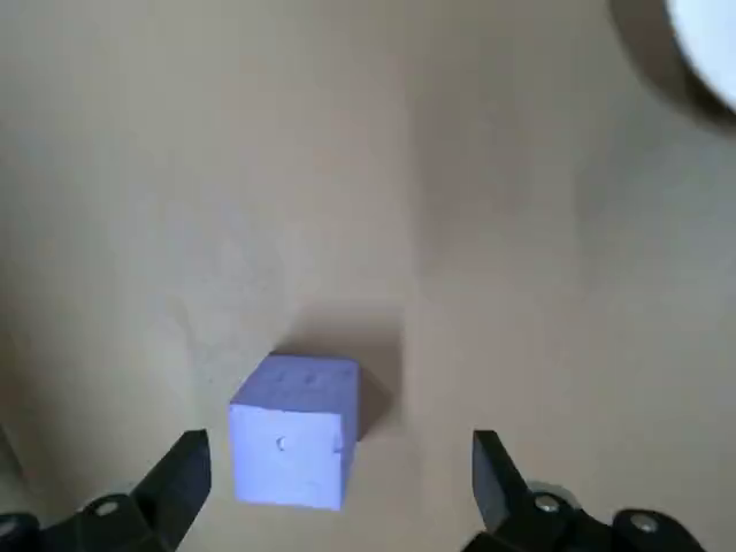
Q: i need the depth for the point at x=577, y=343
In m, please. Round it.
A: 0.25
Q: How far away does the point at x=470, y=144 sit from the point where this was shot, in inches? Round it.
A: 9
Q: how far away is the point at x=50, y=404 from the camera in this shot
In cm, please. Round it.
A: 31
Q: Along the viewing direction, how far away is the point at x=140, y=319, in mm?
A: 285
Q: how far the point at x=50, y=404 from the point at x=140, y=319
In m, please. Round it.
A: 0.10
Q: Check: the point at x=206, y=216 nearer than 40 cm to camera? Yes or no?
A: Yes
